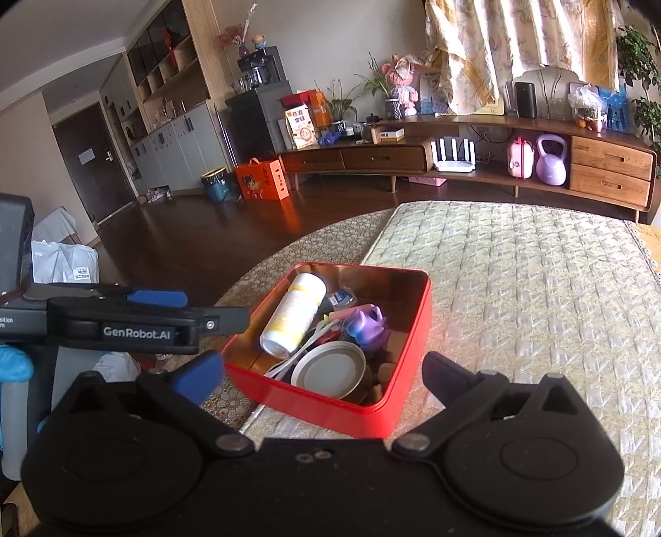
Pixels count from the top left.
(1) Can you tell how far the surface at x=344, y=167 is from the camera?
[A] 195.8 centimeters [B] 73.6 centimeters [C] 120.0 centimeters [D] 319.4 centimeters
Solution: [A] 195.8 centimeters
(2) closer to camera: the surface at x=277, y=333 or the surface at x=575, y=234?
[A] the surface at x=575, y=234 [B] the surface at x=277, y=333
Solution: [B] the surface at x=277, y=333
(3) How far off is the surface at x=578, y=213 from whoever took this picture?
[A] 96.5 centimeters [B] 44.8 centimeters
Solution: [B] 44.8 centimeters
